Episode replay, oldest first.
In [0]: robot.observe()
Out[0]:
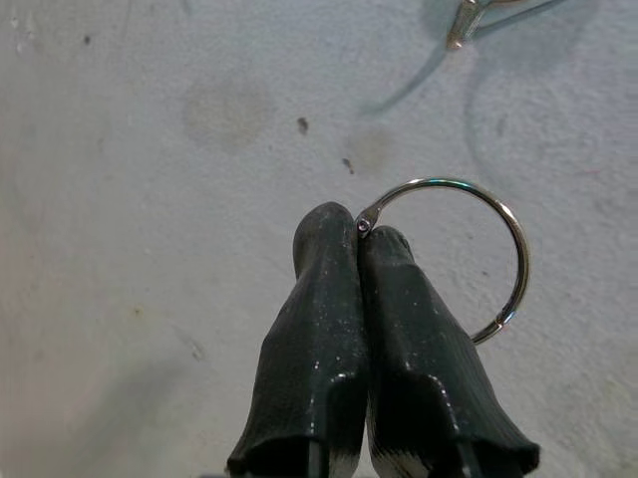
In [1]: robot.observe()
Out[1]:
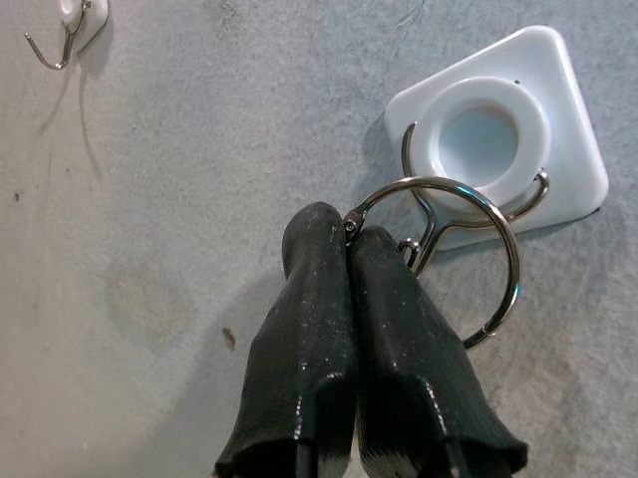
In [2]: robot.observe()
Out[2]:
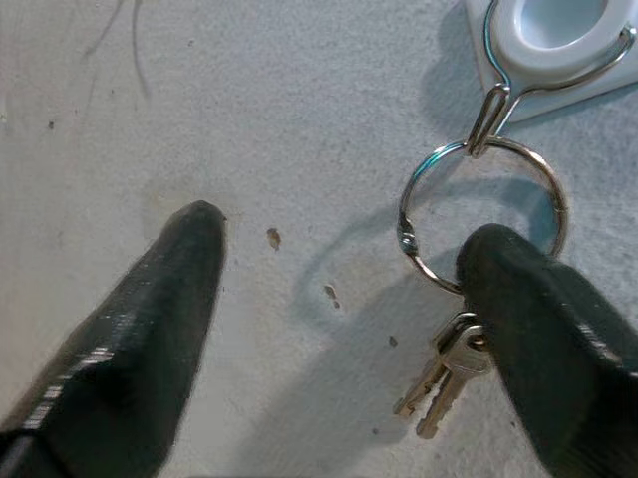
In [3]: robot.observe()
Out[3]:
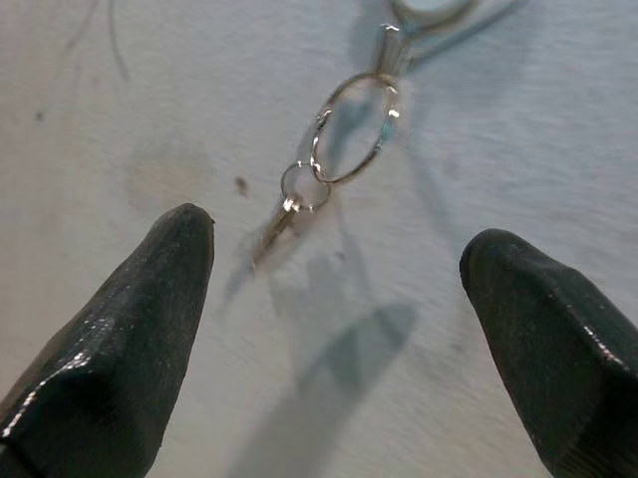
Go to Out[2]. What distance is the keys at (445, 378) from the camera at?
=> roughly 119mm
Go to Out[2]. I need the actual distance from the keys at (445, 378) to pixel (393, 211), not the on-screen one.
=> roughly 52mm
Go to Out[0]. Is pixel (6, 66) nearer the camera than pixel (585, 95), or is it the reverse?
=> pixel (585, 95)
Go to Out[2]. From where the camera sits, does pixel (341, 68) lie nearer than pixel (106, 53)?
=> yes
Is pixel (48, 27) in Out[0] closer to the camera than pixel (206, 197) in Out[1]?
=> no
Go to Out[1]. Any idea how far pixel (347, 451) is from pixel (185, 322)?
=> roughly 124mm
